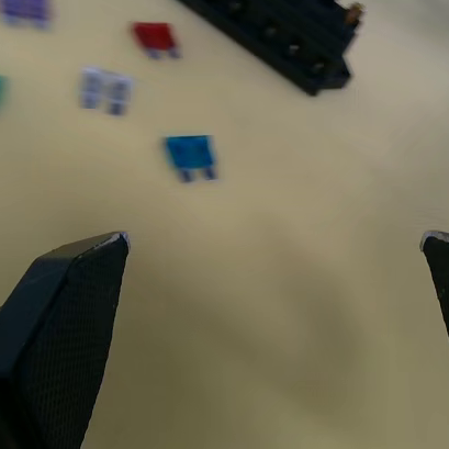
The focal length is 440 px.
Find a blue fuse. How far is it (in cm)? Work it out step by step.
Position in the image: (190, 153)
Endpoints: (168, 159), (214, 156)
Size in pixels = √((214 - 168)² + (159 - 156)²) = 46 px
Real size ≈ 1.8 cm
Depth = focal length × real size / size in pixels = 440 × 1.8 / 46 = 17.2 cm
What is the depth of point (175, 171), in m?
0.167
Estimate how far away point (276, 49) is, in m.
0.212
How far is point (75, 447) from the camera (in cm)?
7.0
